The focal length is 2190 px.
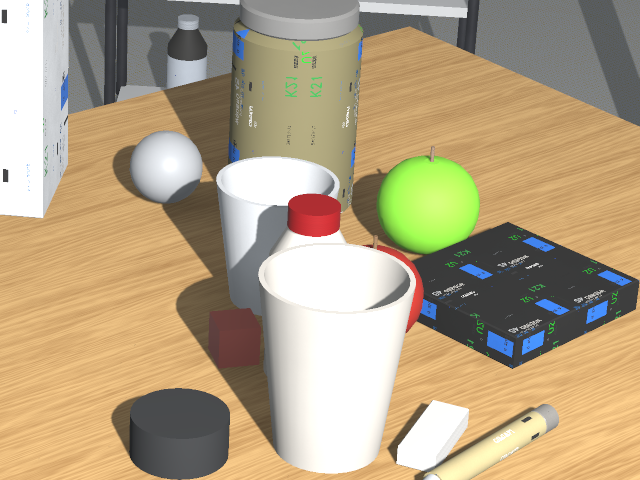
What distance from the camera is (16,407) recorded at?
4.025 ft

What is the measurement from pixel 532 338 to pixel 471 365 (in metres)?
0.040

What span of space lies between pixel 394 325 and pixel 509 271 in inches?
9.25

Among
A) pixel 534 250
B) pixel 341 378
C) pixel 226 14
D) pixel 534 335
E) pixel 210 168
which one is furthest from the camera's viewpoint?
pixel 226 14

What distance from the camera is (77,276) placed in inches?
54.16

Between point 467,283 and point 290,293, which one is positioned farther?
point 467,283

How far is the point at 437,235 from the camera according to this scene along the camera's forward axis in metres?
1.400

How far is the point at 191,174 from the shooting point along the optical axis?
145.8 cm

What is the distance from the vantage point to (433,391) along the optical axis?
49.95 inches

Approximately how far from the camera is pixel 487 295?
4.378ft

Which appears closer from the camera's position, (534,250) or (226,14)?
(534,250)

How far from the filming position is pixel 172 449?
1160mm

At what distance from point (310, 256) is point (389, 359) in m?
0.079

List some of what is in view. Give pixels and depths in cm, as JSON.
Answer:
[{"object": "jar", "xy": [297, 84], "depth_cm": 140.7}, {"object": "cup", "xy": [332, 350], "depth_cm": 113.8}]

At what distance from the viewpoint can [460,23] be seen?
320.0cm

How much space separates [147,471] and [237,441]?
2.37 inches

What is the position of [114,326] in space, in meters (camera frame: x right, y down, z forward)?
(-0.124, 0.052, 1.319)

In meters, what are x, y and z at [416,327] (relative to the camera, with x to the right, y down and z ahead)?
(0.059, 0.054, 1.339)
